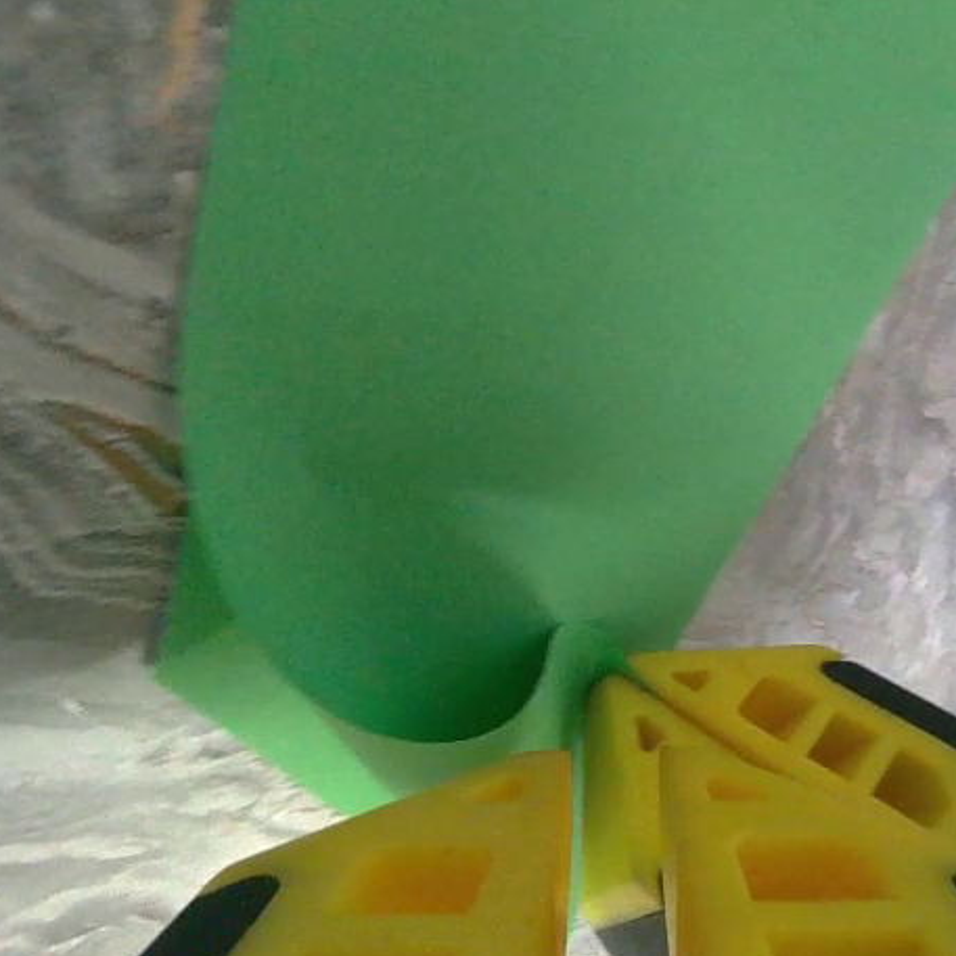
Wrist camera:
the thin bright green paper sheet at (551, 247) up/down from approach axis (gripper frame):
up 5.6 centimeters
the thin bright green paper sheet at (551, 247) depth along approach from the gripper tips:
2.4 centimeters
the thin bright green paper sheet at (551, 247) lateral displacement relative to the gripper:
left 0.7 centimeters
